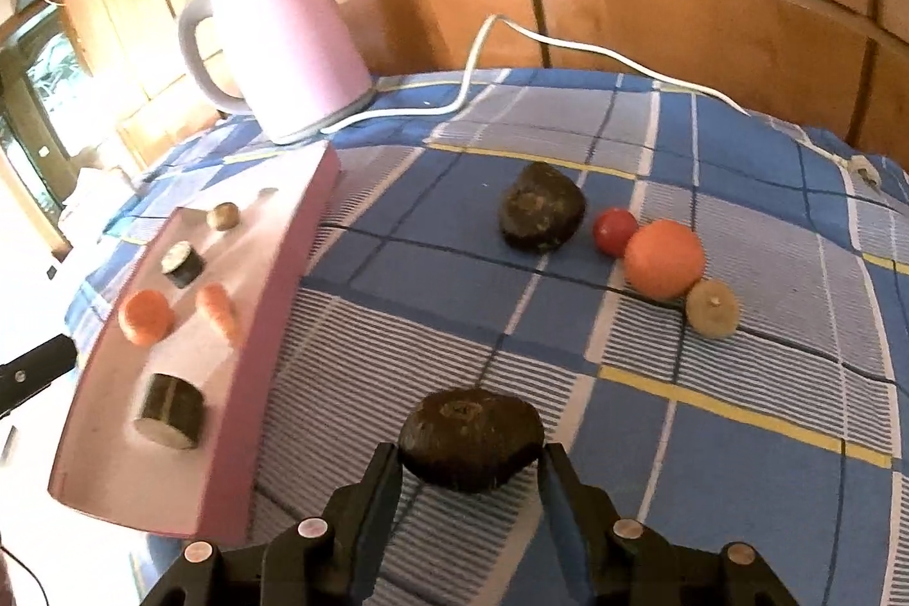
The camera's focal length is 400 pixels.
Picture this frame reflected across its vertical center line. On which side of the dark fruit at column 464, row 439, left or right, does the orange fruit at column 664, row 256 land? left
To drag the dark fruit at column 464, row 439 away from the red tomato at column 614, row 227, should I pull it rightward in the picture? no
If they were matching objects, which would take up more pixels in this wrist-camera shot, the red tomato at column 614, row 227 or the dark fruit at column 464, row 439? the dark fruit
